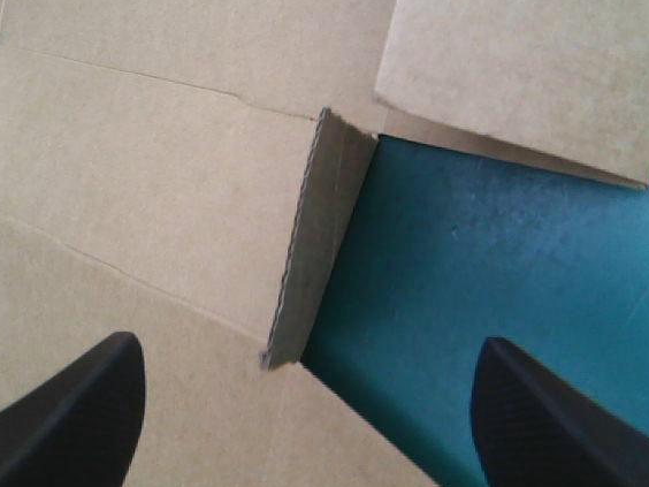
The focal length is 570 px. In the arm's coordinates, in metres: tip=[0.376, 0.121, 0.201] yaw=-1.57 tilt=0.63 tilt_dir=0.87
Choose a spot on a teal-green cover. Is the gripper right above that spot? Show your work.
Teal-green cover: pixel (488, 265)
Spot straight below the gripper: (450, 315)
Gap right in the picture ≈ 0.014 m
Gap up in the picture ≈ 0.020 m
Picture right, in the arm's axes = (cos(yaw), sin(yaw)) = (cos(-1.57), sin(-1.57)) = (0.001, -1.000)
Picture up, in the arm's axes = (-sin(yaw), cos(yaw)) = (1.000, 0.001)
Move = gap right * picture right + gap up * picture up = 0.014 * (0.001, -1.000) + 0.020 * (1.000, 0.001) = (0.020, -0.014) m
Goal = tip + move = (0.376, 0.121) + (0.020, -0.014) = (0.396, 0.107) m
Distance to move = sqrt(0.020^2 + (-0.014)^2) = 0.024 m
Lined up (within 0.02 m)? 0.024 >= 0.02, so no
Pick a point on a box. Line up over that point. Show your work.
Box: pixel (143, 172)
Spot straight below the gripper: (450, 315)
Gap right in the picture ≈ -0.165 m
Gap up in the picture ≈ 0.063 m
Picture right, in the arm's axes = (cos(yaw), sin(yaw)) = (cos(-1.57), sin(-1.57)) = (0.001, -1.000)
Picture up, in the arm's axes = (-sin(yaw), cos(yaw)) = (1.000, 0.001)
Move = gap right * picture right + gap up * picture up = -0.165 * (0.001, -1.000) + 0.063 * (1.000, 0.001) = (0.063, 0.165) m
Goal = tip + move = (0.376, 0.121) + (0.063, 0.165) = (0.439, 0.286) m
Distance to move = sqrt(0.063^2 + 0.165^2) = 0.177 m
Lined up already (within 0.02 m)? 0.177 >= 0.02, so no
